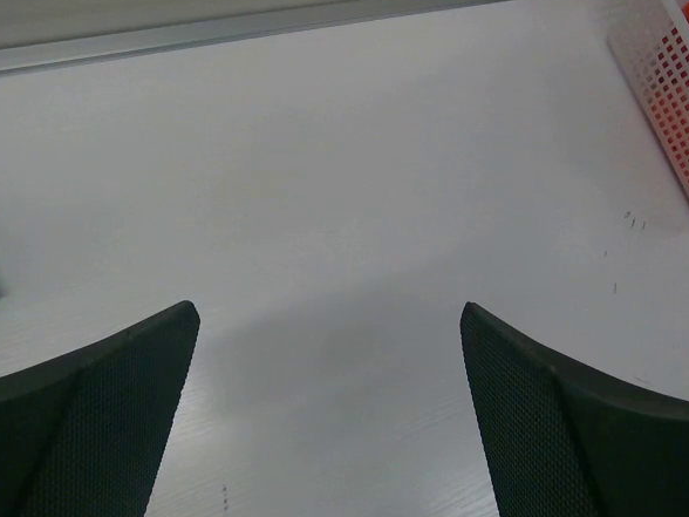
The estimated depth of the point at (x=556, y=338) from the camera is forty-five centimetres.
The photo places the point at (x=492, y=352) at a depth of twelve centimetres.
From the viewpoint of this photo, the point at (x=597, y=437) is seven centimetres away.
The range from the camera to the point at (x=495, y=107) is fifty centimetres.
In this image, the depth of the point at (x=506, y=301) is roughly forty-five centimetres.
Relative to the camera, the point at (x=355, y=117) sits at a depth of forty-six centimetres.
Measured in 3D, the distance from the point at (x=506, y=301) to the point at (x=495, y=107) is twenty-two centimetres.
